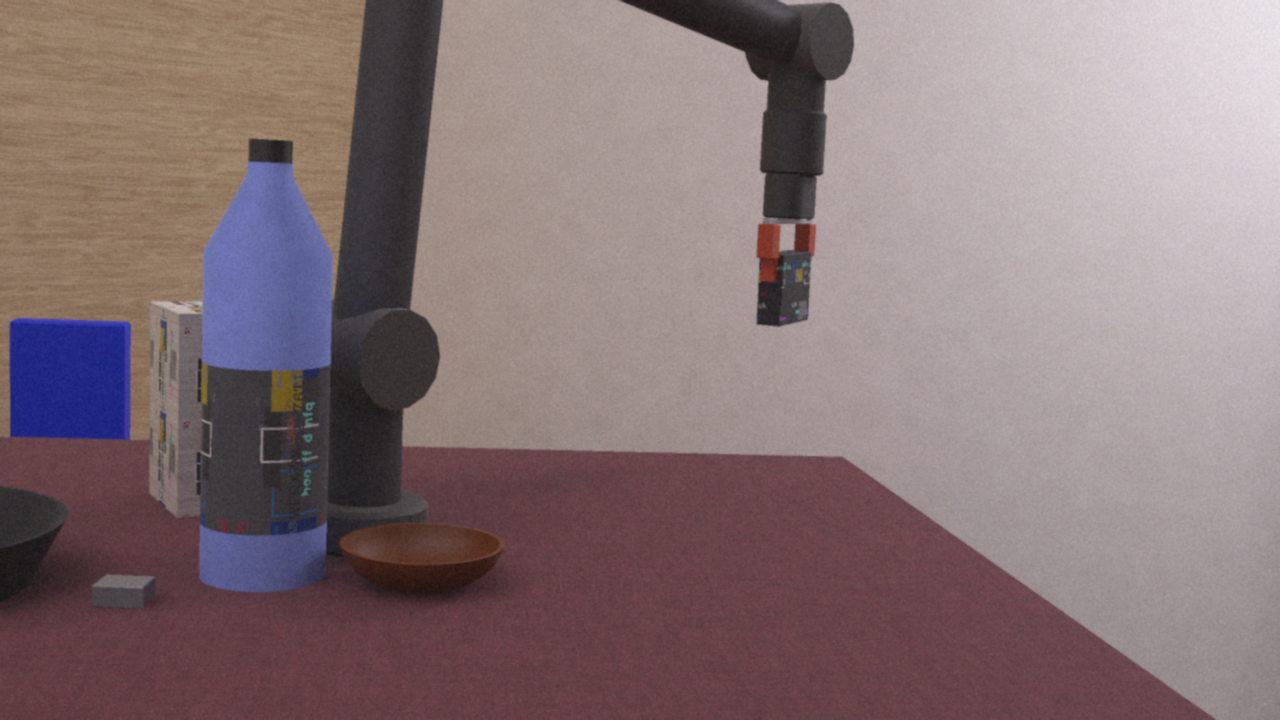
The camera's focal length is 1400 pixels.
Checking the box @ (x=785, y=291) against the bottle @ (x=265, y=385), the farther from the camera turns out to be the box.
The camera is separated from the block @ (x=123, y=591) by 0.9 m.
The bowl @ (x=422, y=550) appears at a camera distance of 1.1 m.
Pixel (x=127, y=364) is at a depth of 2.4 m.
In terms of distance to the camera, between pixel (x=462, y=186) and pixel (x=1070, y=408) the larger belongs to pixel (x=462, y=186).
